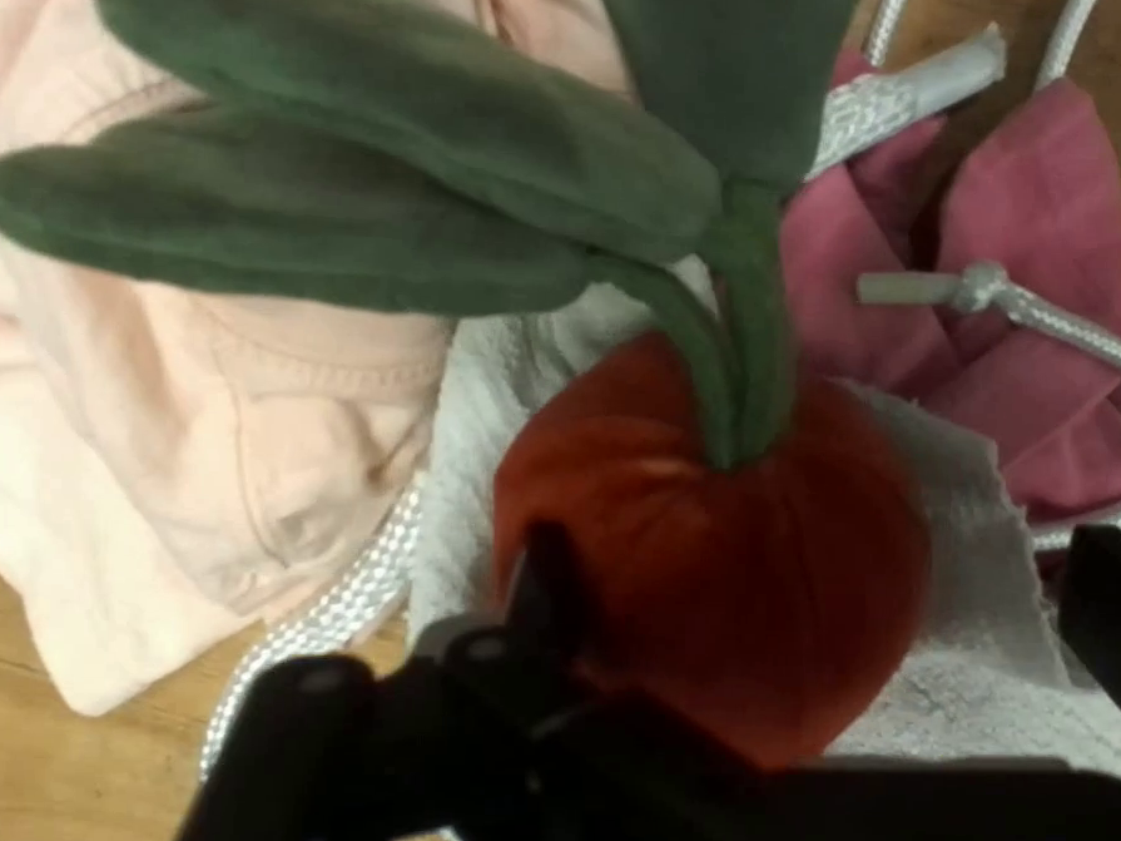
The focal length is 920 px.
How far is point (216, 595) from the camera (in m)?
0.21
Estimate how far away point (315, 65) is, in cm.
12.5
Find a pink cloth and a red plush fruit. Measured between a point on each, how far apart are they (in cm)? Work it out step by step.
Pink cloth: pixel (1031, 214), depth ≈ 20.7 cm
Red plush fruit: pixel (753, 563), depth ≈ 14.4 cm
Difference in the image plane ≈ 9.8 cm
Depth difference = 20.7 − 14.4 = 6.3 cm
Total distance = √(difference in the image plane² + depth difference²) = √(9.8² + 6.3²) = 11.7 cm
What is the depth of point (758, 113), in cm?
17.0
